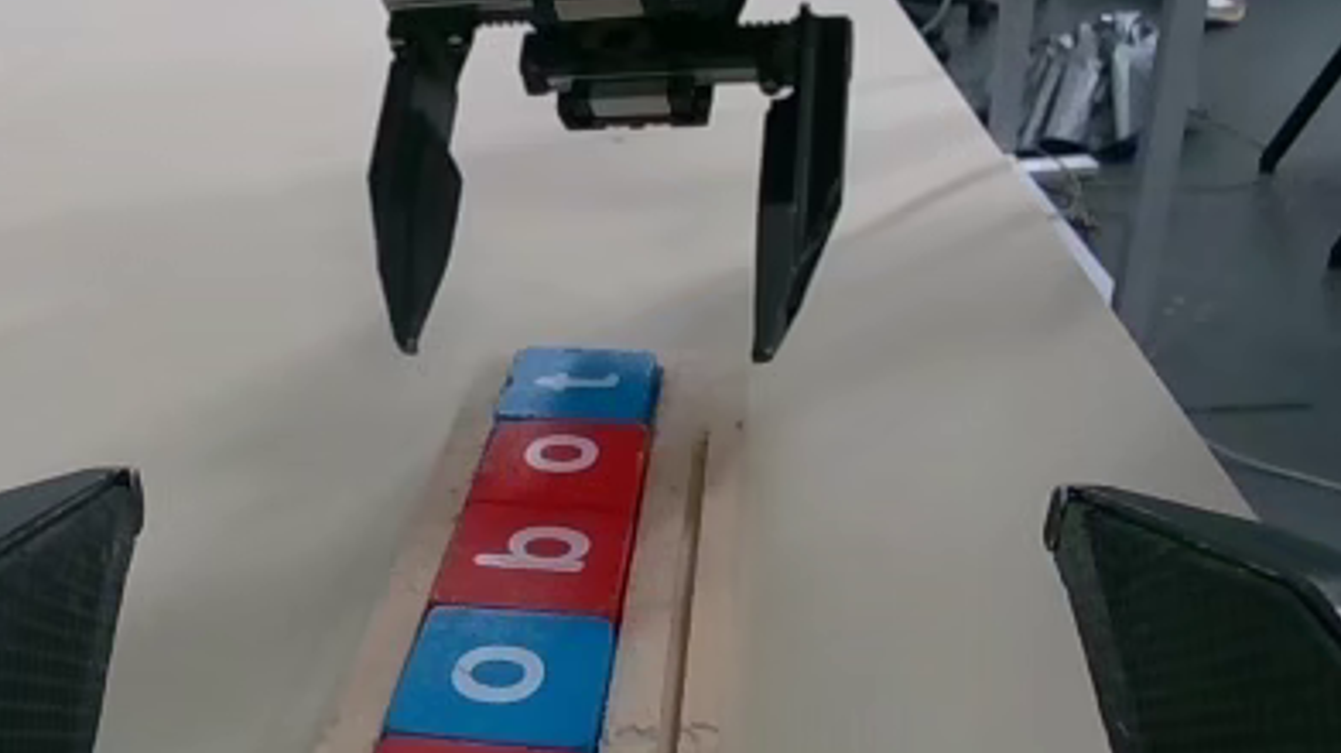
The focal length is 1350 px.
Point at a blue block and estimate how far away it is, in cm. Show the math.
Pixel: (487, 679)
Edge pixels: (404, 665), (608, 689)
Size in pixels = sqrt((608 - 404)**2 + (689 - 665)**2) = 205 px
Physical size ~ 3.0 cm
Depth = focal length * physical size / size in pixels = 1350 * 3.0 / 205 = 19.8 cm
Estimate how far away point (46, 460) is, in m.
0.285
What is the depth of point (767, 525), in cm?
24.4
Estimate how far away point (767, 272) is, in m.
0.263
